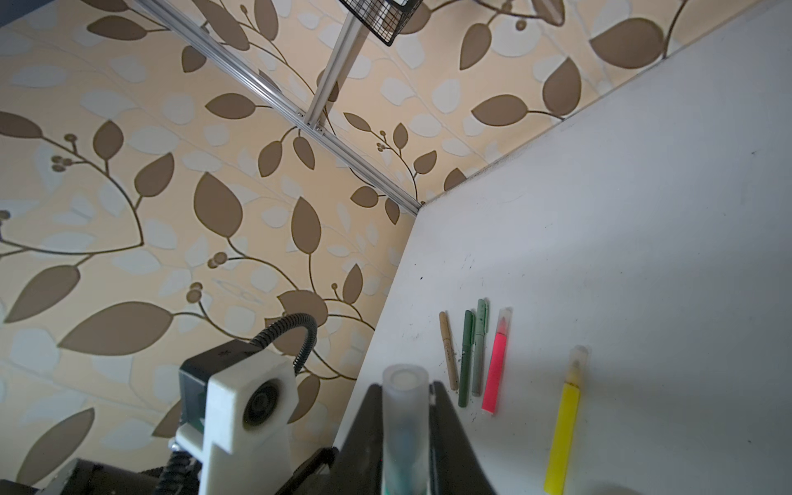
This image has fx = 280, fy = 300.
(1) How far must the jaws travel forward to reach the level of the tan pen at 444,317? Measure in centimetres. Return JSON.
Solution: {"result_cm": 34.1}
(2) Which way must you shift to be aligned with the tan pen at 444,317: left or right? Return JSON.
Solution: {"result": "right"}
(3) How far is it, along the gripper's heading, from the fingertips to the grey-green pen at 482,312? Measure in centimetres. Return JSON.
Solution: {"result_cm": 28.5}
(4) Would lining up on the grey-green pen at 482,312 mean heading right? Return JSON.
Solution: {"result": true}
